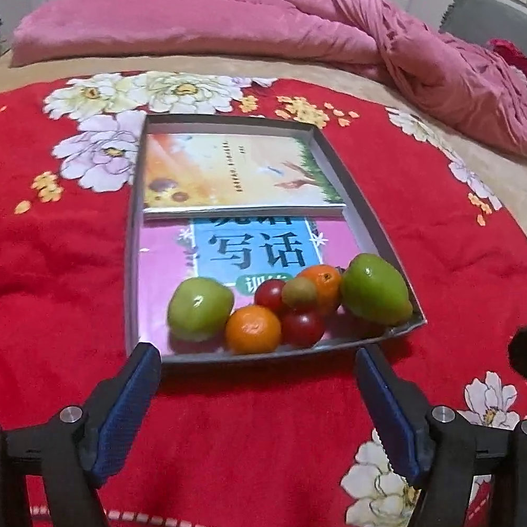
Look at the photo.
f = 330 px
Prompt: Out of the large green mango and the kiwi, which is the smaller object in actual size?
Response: The kiwi.

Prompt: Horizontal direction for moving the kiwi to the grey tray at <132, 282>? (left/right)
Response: Left.

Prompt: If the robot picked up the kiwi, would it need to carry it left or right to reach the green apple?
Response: Left.

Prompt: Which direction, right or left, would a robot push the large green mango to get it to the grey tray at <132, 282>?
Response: Left.

